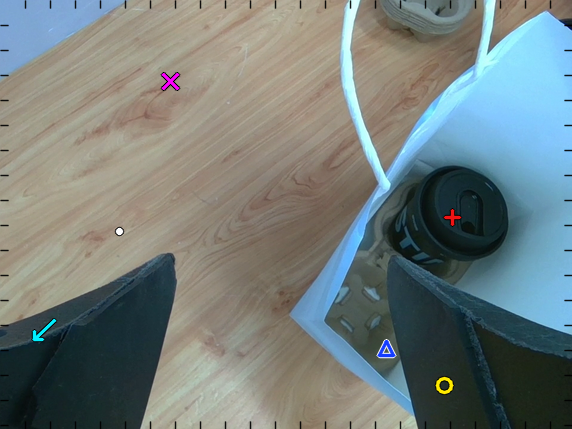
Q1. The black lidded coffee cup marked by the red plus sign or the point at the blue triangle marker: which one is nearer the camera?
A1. the black lidded coffee cup marked by the red plus sign

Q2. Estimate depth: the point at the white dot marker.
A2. 44 cm

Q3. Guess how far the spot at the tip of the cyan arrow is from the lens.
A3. 7 cm

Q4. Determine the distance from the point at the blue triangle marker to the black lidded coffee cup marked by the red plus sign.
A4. 17 cm

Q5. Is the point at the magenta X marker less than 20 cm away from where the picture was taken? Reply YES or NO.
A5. NO

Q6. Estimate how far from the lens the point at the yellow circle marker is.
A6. 10 cm

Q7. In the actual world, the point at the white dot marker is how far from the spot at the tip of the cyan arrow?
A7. 40 cm

